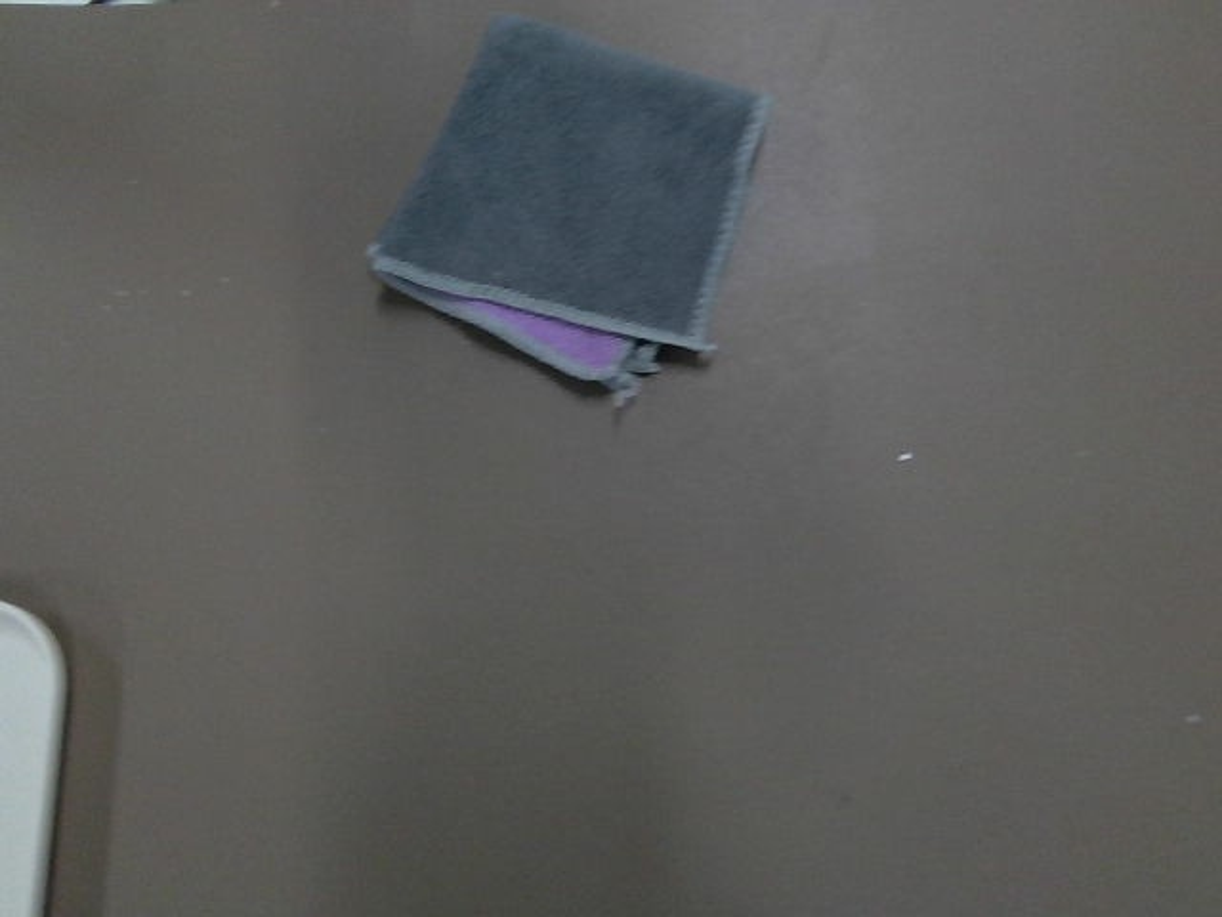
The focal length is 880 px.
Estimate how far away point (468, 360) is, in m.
0.357
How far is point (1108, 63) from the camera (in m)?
0.374
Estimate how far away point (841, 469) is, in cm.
33.1
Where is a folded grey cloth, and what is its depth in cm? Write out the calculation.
Position in the image: (571, 180)
Edge pixels: (445, 122), (720, 268)
Apparent size = √((720 - 445)² + (268 - 122)²) = 311 px
Real size ≈ 13.6 cm
Depth = focal length × real size / apparent size = 880 × 13.6 / 311 = 38.5 cm
